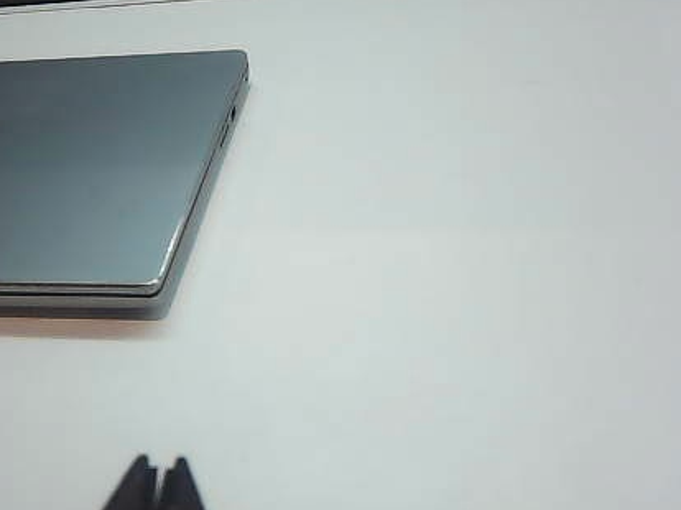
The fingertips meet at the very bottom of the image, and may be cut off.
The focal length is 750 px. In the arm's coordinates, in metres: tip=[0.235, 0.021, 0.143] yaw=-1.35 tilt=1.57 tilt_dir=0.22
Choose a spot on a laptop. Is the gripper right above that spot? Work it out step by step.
Laptop: pixel (38, 186)
Spot straight below the gripper: below the image
Error right in the image ≈ -0.109 m
Error up in the image ≈ 0.260 m
Image right, in the arm's axes = (cos(yaw), sin(yaw)) = (cos(-1.35), sin(-1.35)) = (0.219, -0.976)
Image up, in the arm's axes = (-sin(yaw), cos(yaw)) = (0.976, 0.219)
Move = error right * image right + error up * image up = -0.109 * (0.219, -0.976) + 0.260 * (0.976, 0.219) = (0.230, 0.163) m
Target = tip + move = (0.235, 0.021) + (0.230, 0.163) = (0.465, 0.184) m
Length of the move = sqrt(0.230^2 + 0.163^2) = 0.282 m
Lined up (within 0.02 m)? 0.282 >= 0.02, so no
